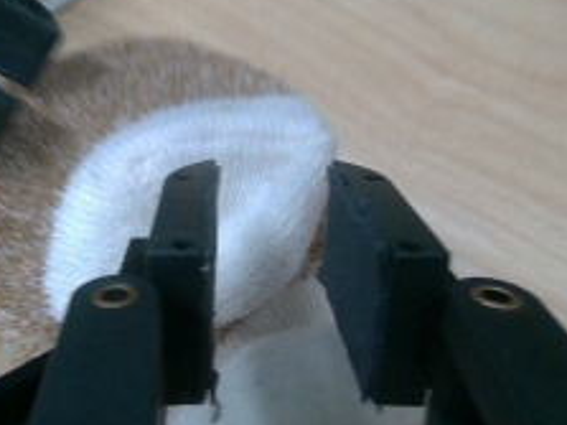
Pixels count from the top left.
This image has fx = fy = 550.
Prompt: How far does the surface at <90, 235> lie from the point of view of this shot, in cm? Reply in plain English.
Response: The depth of the surface at <90, 235> is 10.8 centimeters.

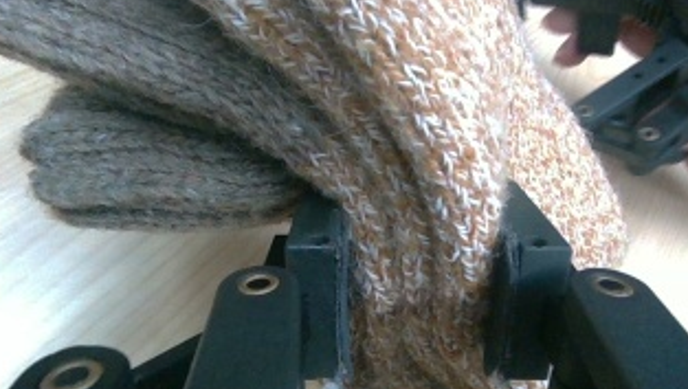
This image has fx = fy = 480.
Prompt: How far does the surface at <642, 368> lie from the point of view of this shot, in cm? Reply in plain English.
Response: The depth of the surface at <642, 368> is 5.4 centimeters.

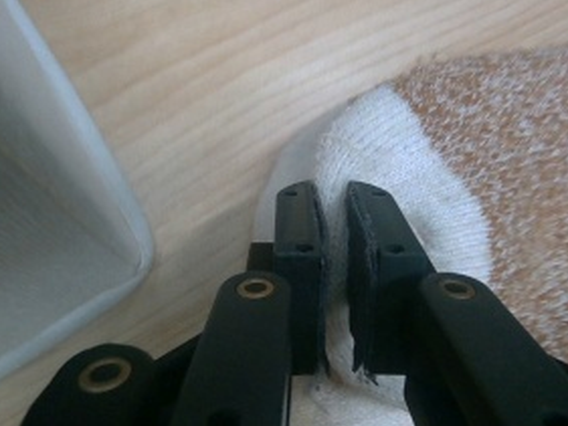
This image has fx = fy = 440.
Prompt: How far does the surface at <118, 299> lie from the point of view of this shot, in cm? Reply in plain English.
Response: The depth of the surface at <118, 299> is 12.0 centimeters.

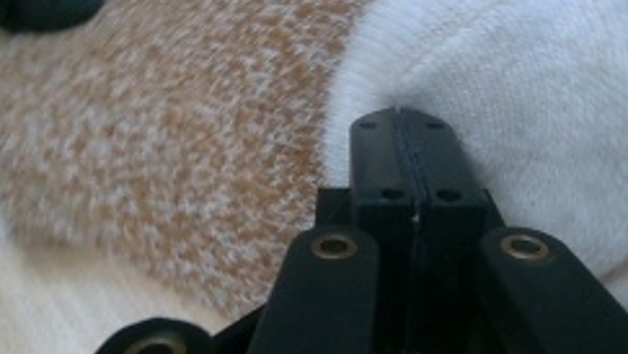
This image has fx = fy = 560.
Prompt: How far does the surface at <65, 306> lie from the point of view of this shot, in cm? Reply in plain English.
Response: The depth of the surface at <65, 306> is 15.7 centimeters.

